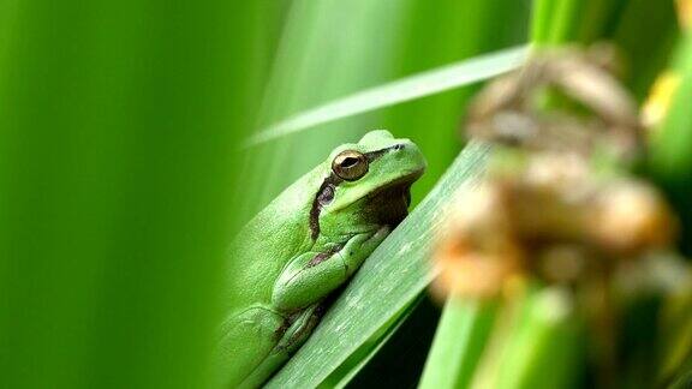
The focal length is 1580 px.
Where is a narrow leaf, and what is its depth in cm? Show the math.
Position in the image: (399, 91)
Edges: (248, 139), (526, 53)
Size in the image = √((526 - 248)² + (139 - 53)²) = 291 px
Real size ≈ 4.2 cm
Depth = focal length × real size / size in the image = 1580 × 4.2 / 291 = 22.8 cm
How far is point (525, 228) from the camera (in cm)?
15.7
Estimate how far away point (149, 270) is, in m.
0.16
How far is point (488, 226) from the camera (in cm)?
15.7
